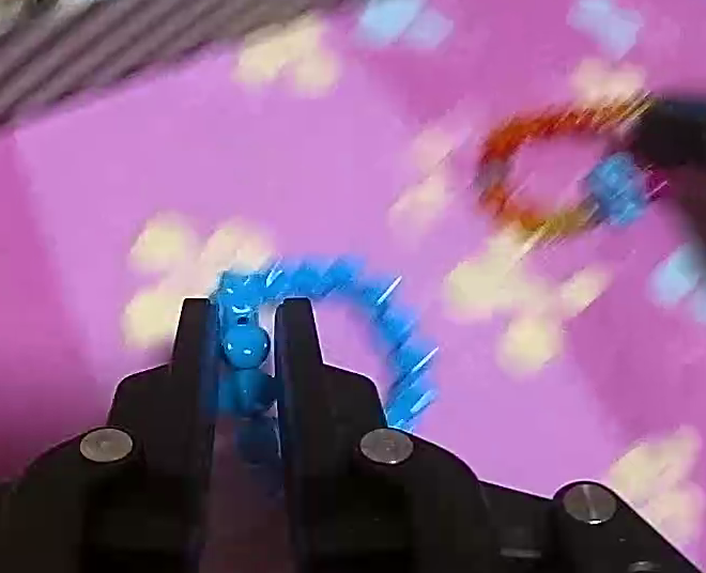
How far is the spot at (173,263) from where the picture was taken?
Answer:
15.9 cm
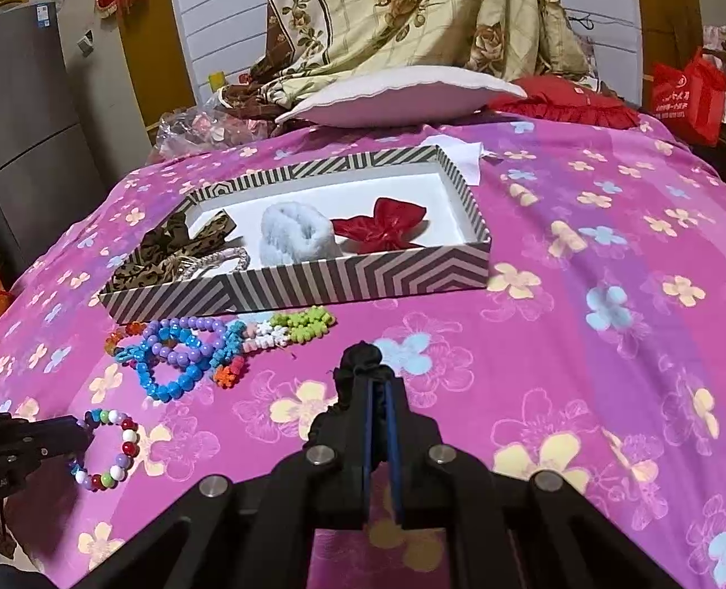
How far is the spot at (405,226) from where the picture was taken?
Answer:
27.1 cm
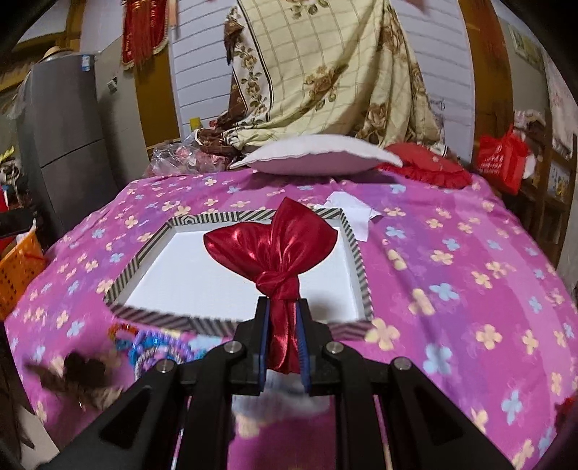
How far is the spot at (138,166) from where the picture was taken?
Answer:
137.3 cm
